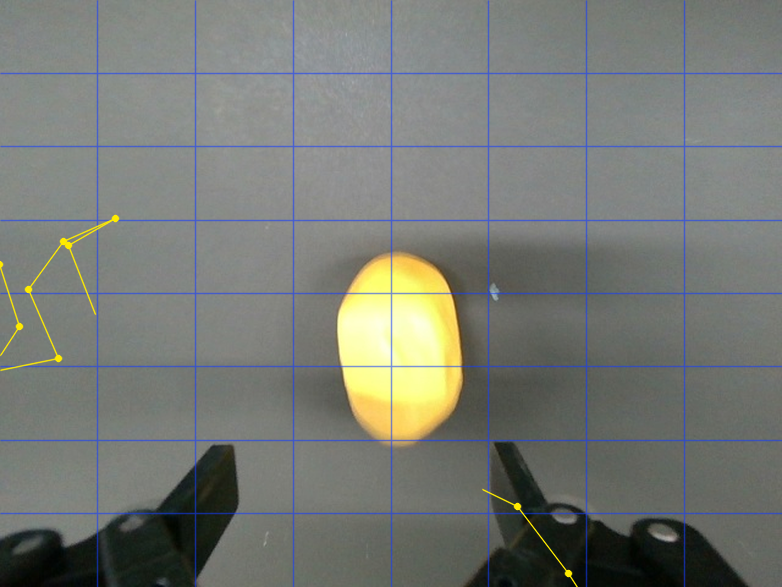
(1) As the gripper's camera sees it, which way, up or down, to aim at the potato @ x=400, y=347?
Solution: up
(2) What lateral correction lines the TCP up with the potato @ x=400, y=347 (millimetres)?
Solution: right: 13 mm
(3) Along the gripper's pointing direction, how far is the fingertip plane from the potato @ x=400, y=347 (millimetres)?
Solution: 52 mm
